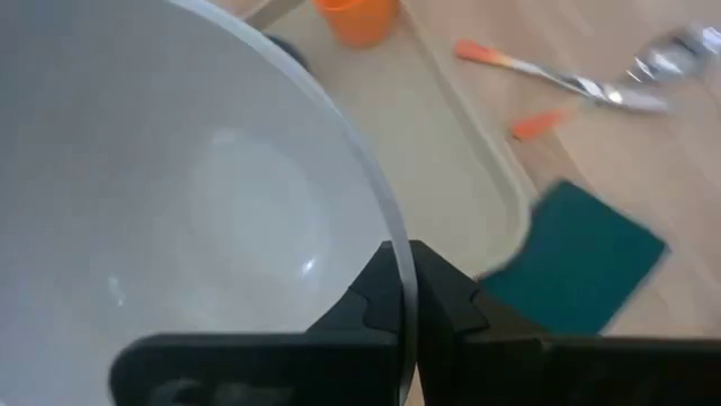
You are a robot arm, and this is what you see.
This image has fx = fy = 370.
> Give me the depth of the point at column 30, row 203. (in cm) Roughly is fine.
12 centimetres
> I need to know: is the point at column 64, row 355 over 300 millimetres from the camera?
No
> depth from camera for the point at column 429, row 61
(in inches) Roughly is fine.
18 inches
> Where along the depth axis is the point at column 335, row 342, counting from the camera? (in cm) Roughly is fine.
3 centimetres
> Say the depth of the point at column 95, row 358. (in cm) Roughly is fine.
14 centimetres
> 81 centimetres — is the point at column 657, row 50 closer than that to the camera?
Yes
